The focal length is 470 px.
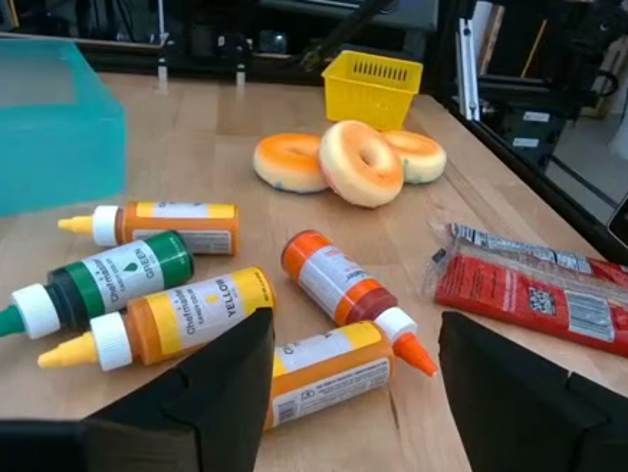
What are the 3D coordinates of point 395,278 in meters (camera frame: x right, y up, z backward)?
(0.059, -0.031, -0.336)

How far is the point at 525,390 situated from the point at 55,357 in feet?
0.726

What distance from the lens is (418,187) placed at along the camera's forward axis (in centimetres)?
46.5

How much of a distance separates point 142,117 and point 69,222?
0.835ft

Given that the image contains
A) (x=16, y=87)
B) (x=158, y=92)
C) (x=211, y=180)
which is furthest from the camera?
(x=158, y=92)

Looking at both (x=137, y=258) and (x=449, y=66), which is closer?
(x=137, y=258)

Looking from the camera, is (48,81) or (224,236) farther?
(48,81)

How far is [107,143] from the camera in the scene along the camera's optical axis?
1.152 feet

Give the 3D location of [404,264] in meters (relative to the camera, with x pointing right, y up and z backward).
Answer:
(0.068, -0.021, -0.352)

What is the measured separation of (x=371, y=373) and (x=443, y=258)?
149 mm

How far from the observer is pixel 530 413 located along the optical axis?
6.7 centimetres

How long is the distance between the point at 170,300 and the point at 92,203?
17.3cm

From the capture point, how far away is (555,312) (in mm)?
304

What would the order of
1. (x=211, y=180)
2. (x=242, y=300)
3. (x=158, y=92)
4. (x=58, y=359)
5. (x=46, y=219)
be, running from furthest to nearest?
1. (x=158, y=92)
2. (x=211, y=180)
3. (x=46, y=219)
4. (x=242, y=300)
5. (x=58, y=359)

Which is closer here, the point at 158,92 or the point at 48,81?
the point at 48,81

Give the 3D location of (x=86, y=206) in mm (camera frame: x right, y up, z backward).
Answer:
(-180, 23, -367)

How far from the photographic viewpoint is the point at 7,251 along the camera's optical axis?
311 mm

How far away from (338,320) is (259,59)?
1.780 ft

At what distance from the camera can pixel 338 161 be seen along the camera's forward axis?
38.8cm

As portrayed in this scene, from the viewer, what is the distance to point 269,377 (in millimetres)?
96

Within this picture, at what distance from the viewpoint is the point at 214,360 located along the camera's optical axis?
7.7 centimetres

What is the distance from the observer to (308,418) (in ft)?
0.761

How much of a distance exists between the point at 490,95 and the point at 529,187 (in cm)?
30.9
